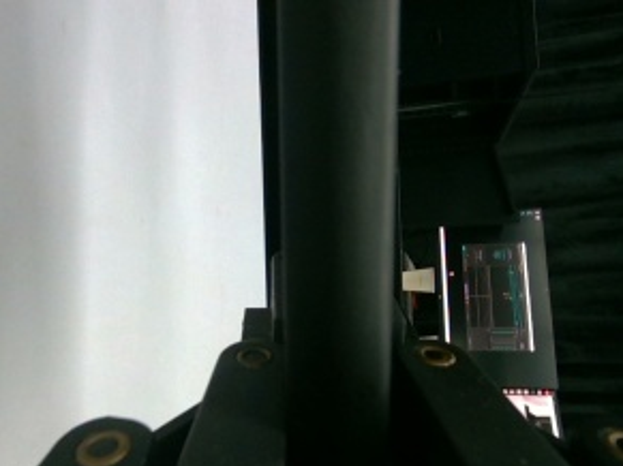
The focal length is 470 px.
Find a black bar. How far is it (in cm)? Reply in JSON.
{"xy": [339, 33], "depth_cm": 4.8}
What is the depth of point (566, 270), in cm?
211.0
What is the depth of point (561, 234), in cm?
212.1
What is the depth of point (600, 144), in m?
2.12
